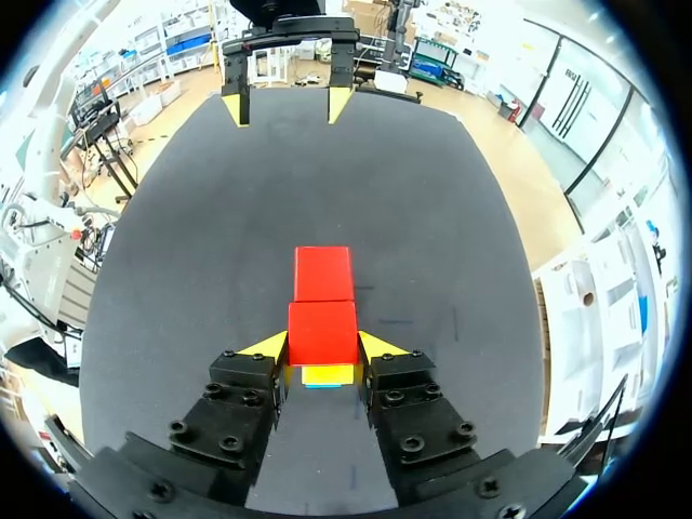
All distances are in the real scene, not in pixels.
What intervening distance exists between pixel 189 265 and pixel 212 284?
0.043m

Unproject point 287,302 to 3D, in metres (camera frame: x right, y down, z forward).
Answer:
(-0.045, 0.051, 0.226)

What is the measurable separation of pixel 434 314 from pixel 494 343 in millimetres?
100

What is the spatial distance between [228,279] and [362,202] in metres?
0.191

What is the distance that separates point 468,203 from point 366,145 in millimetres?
198

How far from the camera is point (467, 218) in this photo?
0.301 m

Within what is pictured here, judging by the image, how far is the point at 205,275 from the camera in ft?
0.754

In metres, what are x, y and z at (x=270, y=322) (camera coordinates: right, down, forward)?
(-0.060, 0.070, 0.214)

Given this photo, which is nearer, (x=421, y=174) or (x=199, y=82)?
(x=421, y=174)

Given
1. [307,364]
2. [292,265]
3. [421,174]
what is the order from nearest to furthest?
[307,364], [292,265], [421,174]

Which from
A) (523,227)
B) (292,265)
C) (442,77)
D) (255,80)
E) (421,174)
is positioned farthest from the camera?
(442,77)

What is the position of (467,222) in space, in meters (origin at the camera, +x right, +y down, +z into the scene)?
(0.203, -0.045, 0.298)

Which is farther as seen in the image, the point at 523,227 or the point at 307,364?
the point at 523,227

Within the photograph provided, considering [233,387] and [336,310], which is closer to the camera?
[233,387]

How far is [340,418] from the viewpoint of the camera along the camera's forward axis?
0.174 meters

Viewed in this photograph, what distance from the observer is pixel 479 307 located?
9.30 inches

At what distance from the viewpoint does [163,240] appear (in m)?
0.244

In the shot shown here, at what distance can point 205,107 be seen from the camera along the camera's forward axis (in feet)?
1.344

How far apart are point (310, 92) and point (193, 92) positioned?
294.9cm

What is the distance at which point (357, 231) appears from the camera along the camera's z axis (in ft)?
0.895

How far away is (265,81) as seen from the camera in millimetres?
2144

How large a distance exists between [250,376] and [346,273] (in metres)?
0.062

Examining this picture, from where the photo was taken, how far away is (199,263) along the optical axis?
236 mm
